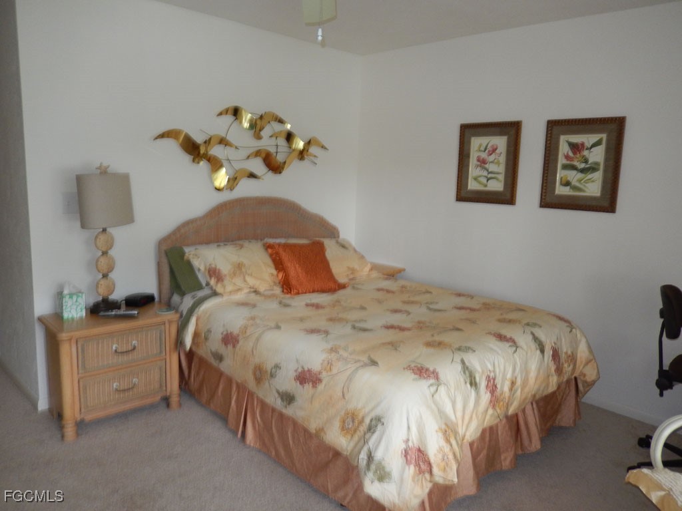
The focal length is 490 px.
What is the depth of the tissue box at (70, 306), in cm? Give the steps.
Endpoints: (71, 291), (71, 320)
True span ≈ 16.0 cm
Span in pixels = 320 − 291 = 29 px
Distance from the camera = focal length × true span ÷ span in pixels = 490 × 16.0 ÷ 29 = 270.3 cm
